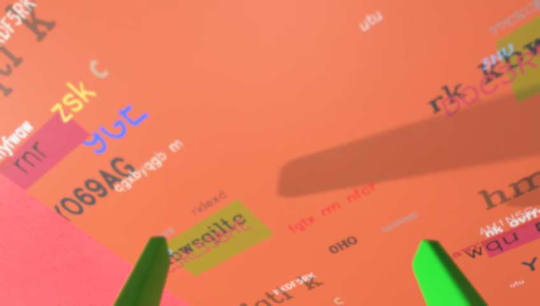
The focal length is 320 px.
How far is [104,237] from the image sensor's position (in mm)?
113

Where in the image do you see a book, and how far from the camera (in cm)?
[284, 140], 9.2 cm

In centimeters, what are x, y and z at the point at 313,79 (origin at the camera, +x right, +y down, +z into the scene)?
(1.1, -1.9, 8.3)

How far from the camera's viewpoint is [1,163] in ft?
0.318

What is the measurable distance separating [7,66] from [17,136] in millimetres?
21

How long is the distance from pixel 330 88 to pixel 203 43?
0.034 metres

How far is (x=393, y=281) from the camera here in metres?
0.124

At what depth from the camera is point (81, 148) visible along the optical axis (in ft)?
0.309

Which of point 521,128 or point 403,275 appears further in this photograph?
point 403,275

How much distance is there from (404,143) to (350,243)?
4.1cm

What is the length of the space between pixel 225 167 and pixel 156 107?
2.6 cm

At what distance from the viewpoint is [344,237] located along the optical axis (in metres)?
0.112

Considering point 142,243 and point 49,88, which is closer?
point 49,88

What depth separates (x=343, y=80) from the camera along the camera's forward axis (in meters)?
0.083

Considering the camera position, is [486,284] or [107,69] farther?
[486,284]

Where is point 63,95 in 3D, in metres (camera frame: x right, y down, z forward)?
(-0.055, -0.015, 0.086)

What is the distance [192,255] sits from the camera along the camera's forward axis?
117 millimetres

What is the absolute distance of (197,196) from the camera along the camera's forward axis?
0.338 feet
